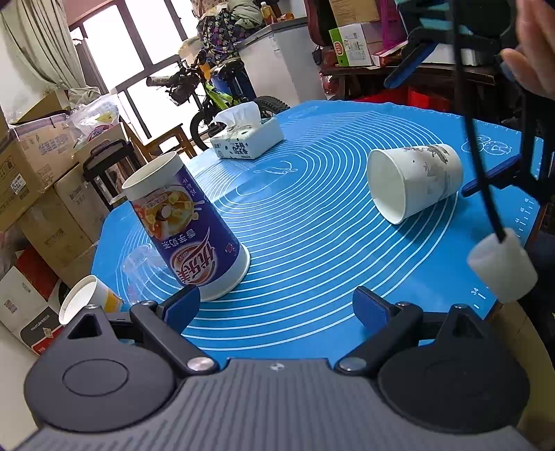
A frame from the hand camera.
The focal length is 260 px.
viewer distance to the surface at <312, 37> (inches) = 45.9
nearest pick (the surface at <158, 115>, the surface at <208, 100>) = surface at <208, 100>
the surface at <204, 250> z distance from camera (inches) = 8.2
the surface at <131, 380> or the surface at <258, 162> in front = surface at <131, 380>
measured depth of the surface at <164, 169> (inches) = 7.0
the surface at <208, 100> / the surface at <312, 37> distance (inches) = 27.7
estimated 3D distance, the surface at <204, 250> to the surface at <131, 380> (inches) = 6.4
